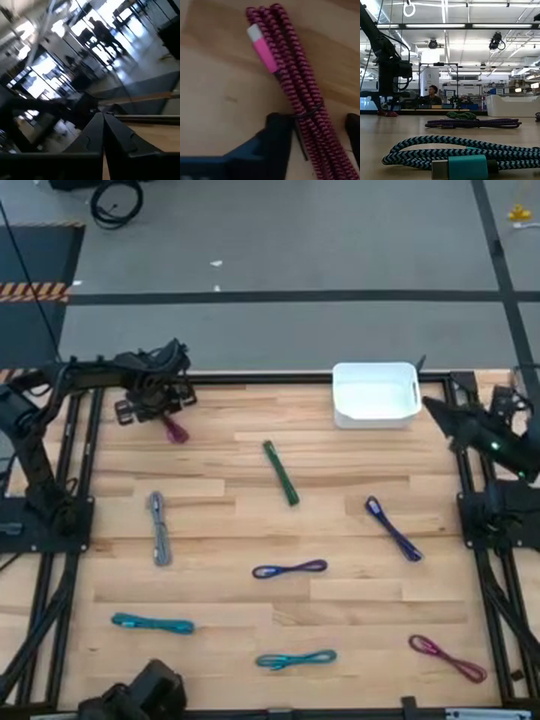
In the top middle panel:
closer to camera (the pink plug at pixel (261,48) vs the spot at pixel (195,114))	pink plug at pixel (261,48)
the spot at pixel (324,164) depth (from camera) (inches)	3.6
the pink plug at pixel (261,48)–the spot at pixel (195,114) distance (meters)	0.054
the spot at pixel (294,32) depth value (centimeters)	8.5
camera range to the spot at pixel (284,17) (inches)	3.3
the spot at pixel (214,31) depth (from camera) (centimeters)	10.0
